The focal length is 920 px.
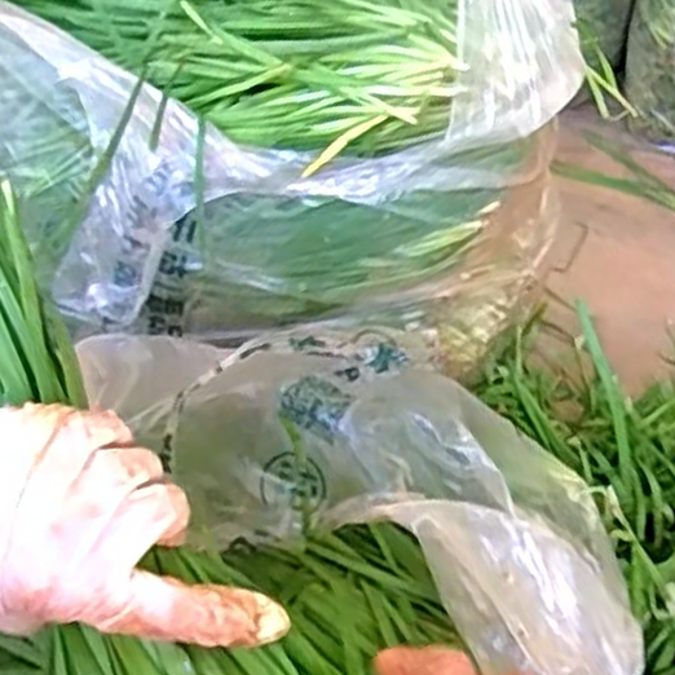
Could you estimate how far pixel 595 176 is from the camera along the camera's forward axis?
1.33m

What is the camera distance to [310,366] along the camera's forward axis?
1.914ft

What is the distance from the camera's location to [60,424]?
1.136ft

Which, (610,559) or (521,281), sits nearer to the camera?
(610,559)

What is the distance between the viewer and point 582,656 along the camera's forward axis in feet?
1.79

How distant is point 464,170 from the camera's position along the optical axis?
1.943ft

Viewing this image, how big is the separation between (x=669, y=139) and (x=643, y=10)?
19.2 centimetres

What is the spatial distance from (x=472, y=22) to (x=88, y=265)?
1.064 ft

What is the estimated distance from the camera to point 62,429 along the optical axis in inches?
13.59

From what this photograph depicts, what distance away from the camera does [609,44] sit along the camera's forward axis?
140.4 cm

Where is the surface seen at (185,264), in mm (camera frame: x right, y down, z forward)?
(-108, -53, 646)

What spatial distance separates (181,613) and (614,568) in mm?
376

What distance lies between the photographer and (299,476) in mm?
596

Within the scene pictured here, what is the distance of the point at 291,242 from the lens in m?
0.62

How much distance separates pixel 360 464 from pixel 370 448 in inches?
0.49

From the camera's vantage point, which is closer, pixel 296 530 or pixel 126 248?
pixel 296 530

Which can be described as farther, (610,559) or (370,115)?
(610,559)

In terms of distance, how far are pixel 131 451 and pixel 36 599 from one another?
64 mm

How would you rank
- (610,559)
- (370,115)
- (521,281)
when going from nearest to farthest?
(370,115), (610,559), (521,281)

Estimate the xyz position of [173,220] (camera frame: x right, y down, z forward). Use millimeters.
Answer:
(-110, -79, 609)

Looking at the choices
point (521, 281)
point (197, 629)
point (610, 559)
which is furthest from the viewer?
point (521, 281)

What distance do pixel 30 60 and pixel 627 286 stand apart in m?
0.78

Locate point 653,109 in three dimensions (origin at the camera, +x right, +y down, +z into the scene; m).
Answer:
(0.463, -0.337, 1.338)
